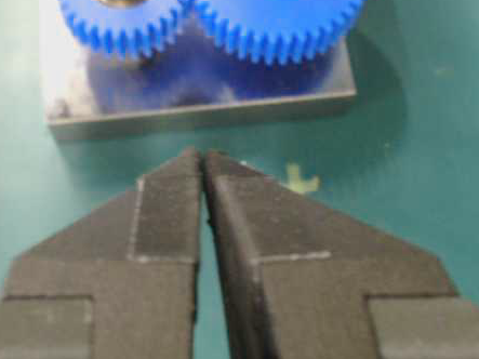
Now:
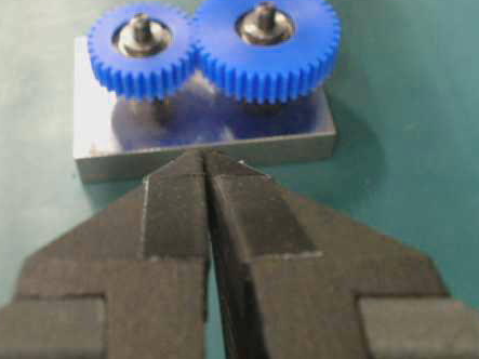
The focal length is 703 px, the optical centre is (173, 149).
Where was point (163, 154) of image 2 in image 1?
[152, 118]
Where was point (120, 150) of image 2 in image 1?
[99, 113]
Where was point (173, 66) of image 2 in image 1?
[162, 20]
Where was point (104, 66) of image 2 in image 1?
[77, 19]
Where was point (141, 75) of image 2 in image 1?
[122, 33]
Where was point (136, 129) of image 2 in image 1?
[118, 85]
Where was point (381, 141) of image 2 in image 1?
[405, 90]
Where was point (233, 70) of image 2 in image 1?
[236, 29]
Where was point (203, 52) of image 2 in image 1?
[200, 0]
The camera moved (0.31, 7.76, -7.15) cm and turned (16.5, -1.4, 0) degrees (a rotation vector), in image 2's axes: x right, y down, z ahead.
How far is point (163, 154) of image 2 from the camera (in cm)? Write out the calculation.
Match in image 1: (152, 118)
Lens distortion: small
With the camera's turn undone = (152, 118) rotated by (-16.5, 1.4, 0) degrees = (169, 324)
Disparity in y = 324 - 154 = 170 px
Pixels from centre = 324 - 149 = 175 px
Depth = (focal length * move down - pixels from centre * move ahead) / disparity = (703 * 7.76 - 175 * (-7.15)) / 170 = (5455.28 - (-1251.25)) / 170 = 6706.53 / 170 = 39.5 cm
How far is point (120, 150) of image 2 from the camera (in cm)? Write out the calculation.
Match in image 1: (99, 113)
Lens distortion: small
With the camera's turn undone = (99, 113) rotated by (-16.5, 1.4, 0) degrees = (115, 319)
Disparity in y = 319 - 150 = 169 px
Pixels from centre = 319 - 149 = 170 px
Depth = (focal length * move down - pixels from centre * move ahead) / disparity = (703 * 7.76 - 170 * (-7.15)) / 169 = (5455.28 - (-1215.5)) / 169 = 6670.78 / 169 = 39.5 cm
